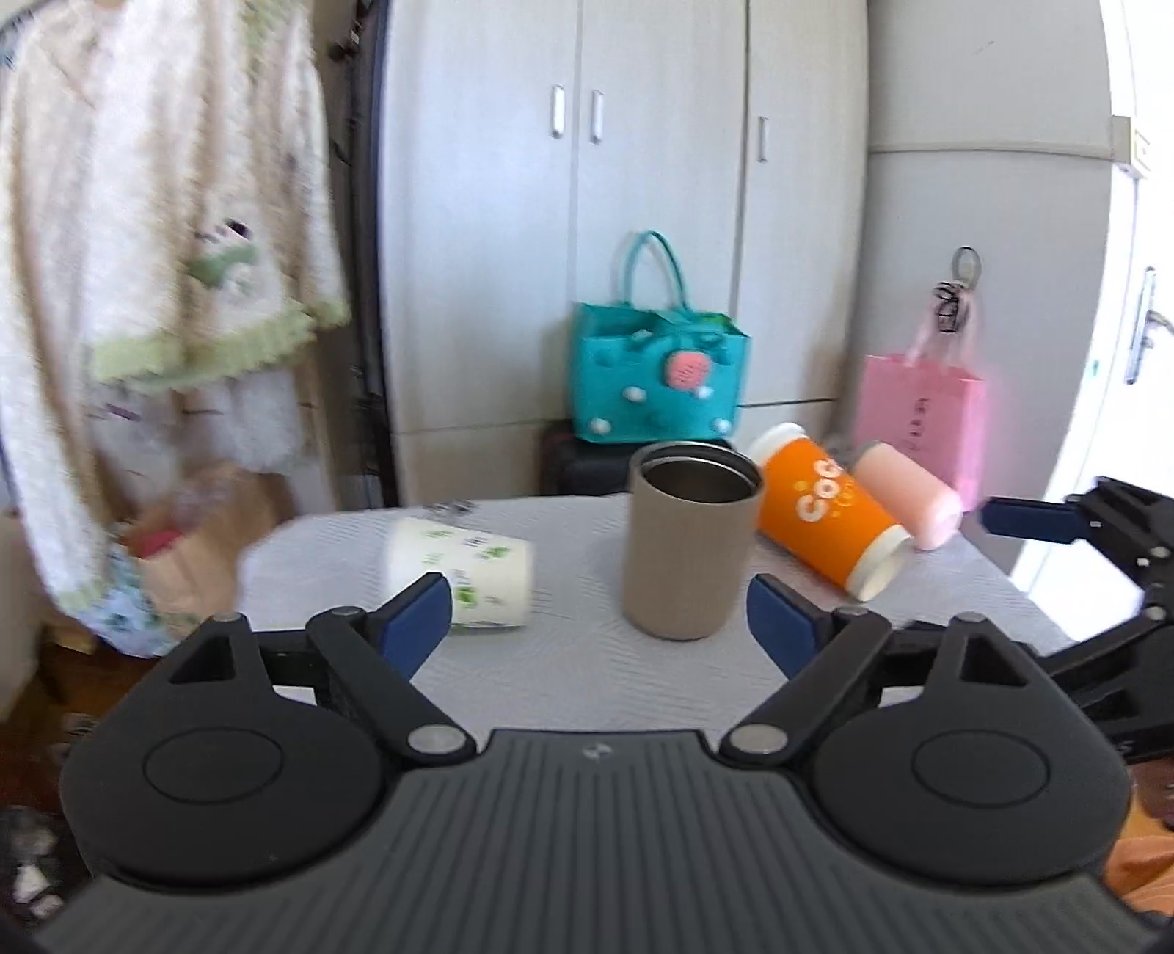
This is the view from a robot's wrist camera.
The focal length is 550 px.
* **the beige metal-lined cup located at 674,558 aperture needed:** 7.0 cm.
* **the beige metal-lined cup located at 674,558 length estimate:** 11.8 cm.
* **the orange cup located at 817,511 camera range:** 36.3 cm.
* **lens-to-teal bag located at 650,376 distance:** 88.2 cm.
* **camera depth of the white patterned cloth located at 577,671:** 29.3 cm.
